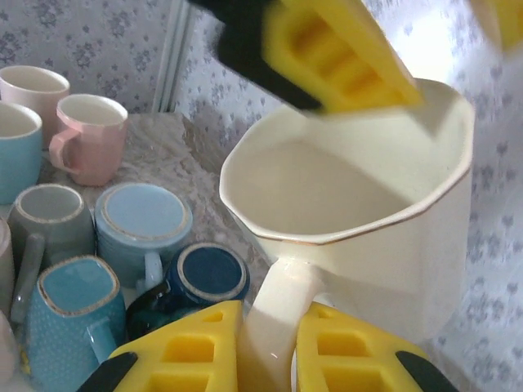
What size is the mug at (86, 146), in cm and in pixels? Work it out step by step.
True span ≈ 12.6 cm
Edge pixels: (79, 184), (96, 96)
Apparent span = √((96 − 79)² + (184 − 96)²) = 90 px
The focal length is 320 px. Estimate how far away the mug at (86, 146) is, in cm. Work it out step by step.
Depth = focal length × true span / apparent span = 320 × 12.6 / 90 = 44.8 cm
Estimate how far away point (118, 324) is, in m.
0.255
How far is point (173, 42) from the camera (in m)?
0.673
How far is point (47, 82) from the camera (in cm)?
45.9
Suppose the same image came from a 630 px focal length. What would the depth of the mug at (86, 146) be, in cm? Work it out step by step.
Depth = focal length × true span / apparent span = 630 × 12.6 / 90 = 88.2 cm
